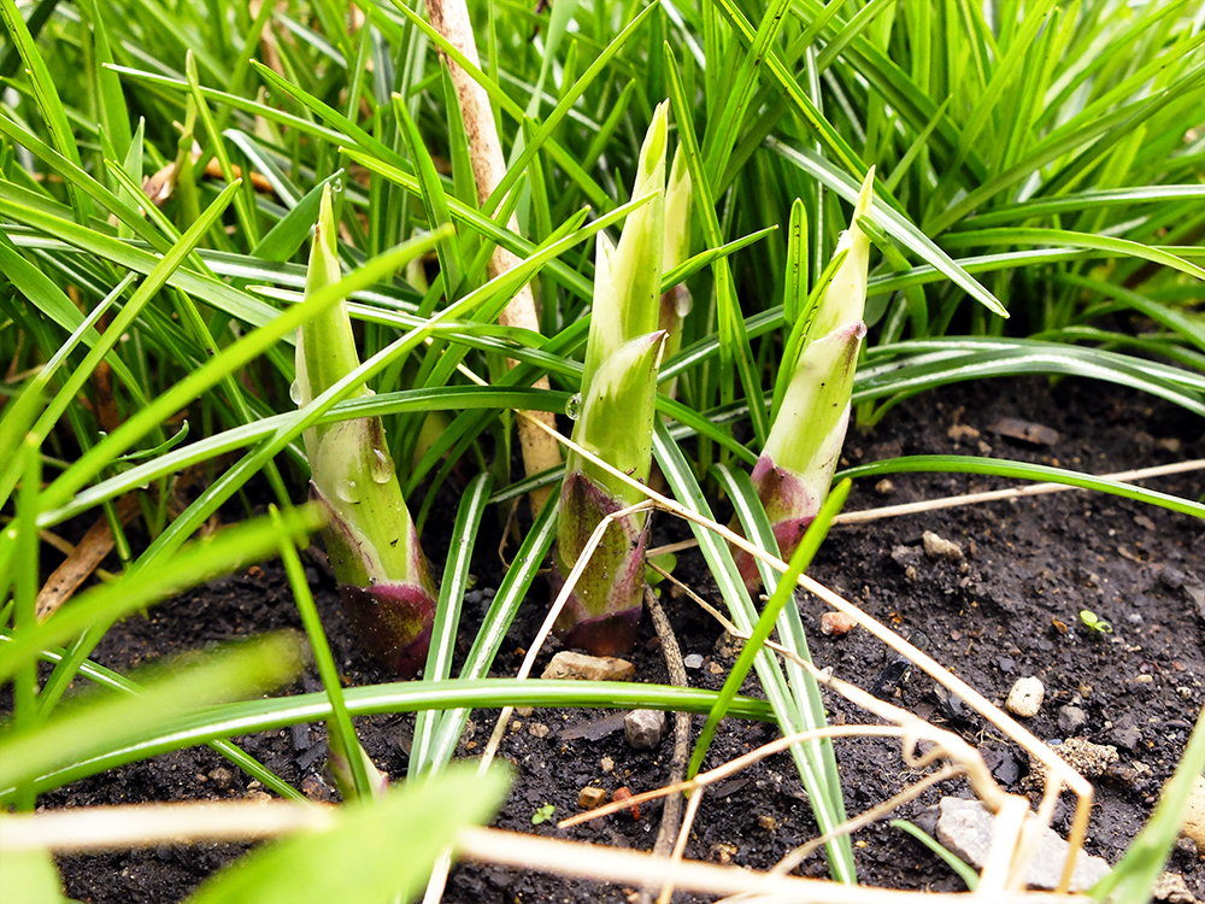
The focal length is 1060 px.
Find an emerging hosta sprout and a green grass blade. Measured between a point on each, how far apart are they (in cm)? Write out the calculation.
Emerging hosta sprout: at (617, 422), depth: about 18.8 cm
Green grass blade: at (448, 611), depth: about 20.5 cm
Gap across the image: about 4.8 cm
Depth gap = 20.5 - 18.8 = 1.7 cm
Straight-line distance = sqrt(gap across the image^2 + depth gap^2) = sqrt(4.8^2 + 1.7^2) = 5.1 cm
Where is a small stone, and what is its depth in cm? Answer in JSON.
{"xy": [977, 844], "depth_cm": 17.7}
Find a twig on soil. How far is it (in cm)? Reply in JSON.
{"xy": [876, 705], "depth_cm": 15.3}
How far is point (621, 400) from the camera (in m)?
0.185
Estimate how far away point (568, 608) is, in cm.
21.8
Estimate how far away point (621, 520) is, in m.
0.202
